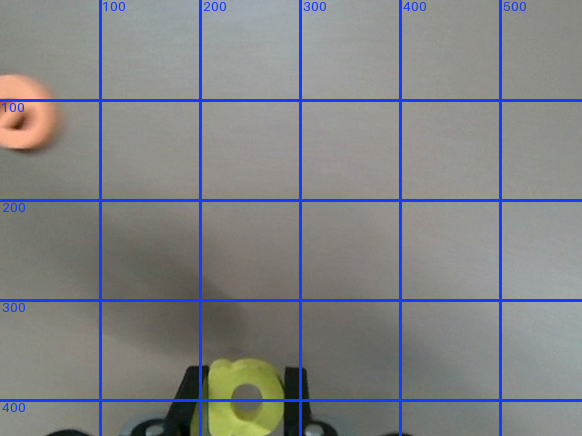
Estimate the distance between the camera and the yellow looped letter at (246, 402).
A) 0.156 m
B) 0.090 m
A
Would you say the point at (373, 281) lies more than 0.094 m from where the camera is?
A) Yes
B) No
A
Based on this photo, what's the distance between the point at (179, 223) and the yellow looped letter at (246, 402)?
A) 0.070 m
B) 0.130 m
A
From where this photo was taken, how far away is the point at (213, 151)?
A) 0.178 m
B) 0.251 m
A
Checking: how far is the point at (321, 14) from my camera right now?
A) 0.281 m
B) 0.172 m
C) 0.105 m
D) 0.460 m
B
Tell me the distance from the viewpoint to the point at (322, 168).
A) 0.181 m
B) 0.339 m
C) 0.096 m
A
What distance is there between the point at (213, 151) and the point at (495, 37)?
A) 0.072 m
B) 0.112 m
B
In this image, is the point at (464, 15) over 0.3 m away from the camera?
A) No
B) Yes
A
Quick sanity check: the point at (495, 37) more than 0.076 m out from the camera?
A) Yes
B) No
A
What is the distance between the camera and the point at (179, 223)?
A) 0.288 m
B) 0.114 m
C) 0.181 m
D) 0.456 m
C
